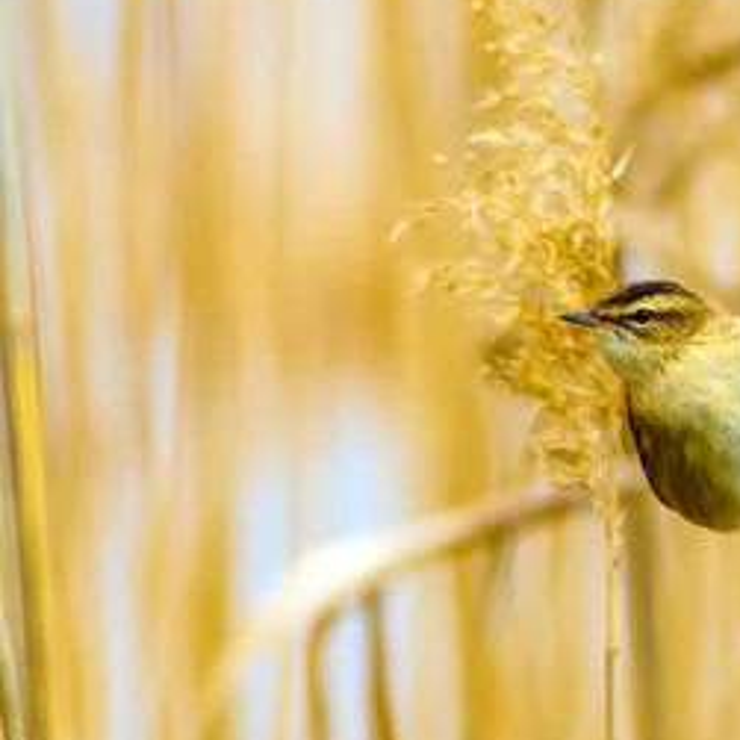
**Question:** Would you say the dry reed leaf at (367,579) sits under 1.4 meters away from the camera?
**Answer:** Yes.

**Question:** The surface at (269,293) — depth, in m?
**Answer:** 1.069 meters.

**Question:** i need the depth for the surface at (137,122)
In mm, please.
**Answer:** 1022 millimeters.

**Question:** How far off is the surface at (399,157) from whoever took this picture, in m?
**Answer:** 1.055 meters.

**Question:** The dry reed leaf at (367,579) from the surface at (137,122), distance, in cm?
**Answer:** 22.3 centimeters.

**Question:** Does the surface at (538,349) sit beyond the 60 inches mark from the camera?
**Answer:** No.

